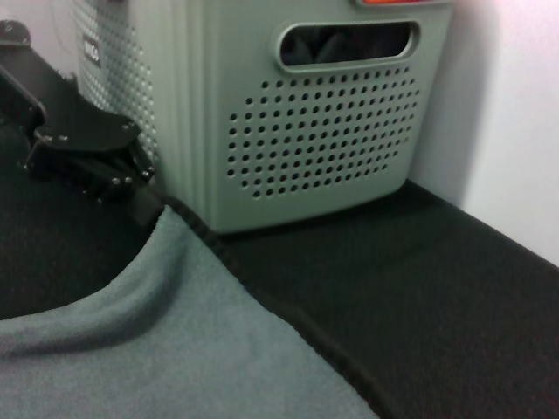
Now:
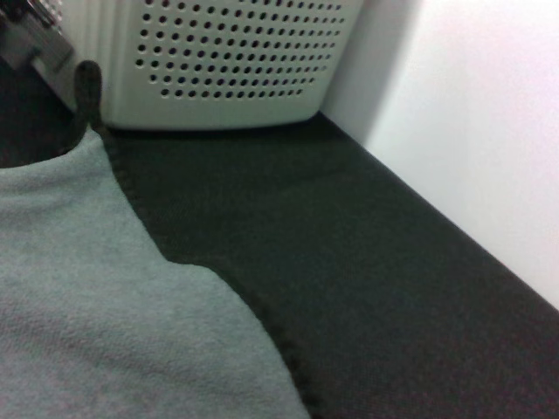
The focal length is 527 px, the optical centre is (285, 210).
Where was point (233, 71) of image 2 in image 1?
[317, 162]
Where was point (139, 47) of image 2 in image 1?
[229, 159]
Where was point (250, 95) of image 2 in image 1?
[336, 180]
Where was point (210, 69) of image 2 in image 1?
[295, 165]
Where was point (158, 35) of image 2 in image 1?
[245, 145]
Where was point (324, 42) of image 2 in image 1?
[403, 116]
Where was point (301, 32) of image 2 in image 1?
[379, 112]
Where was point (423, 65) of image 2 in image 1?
[510, 121]
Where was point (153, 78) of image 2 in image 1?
[244, 183]
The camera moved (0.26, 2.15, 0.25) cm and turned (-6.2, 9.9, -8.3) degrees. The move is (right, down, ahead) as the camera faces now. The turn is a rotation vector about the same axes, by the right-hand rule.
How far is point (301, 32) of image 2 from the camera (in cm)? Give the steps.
In image 1: (379, 112)
Lens distortion: small
Corrected for the turn = (379, 112) rotated by (6.2, -9.9, 8.3) degrees = (306, 62)
Disparity in y = 62 - 32 = 30 px
Pixels from centre = 62 - 210 = -148 px
Depth = (focal length * move down - pixels from centre * move ahead) / disparity = (527 * 2.15 - (-148) * 0.25) / 30 = (1133.05 - (-37)) / 30 = 1170.05 / 30 = 39.0 cm
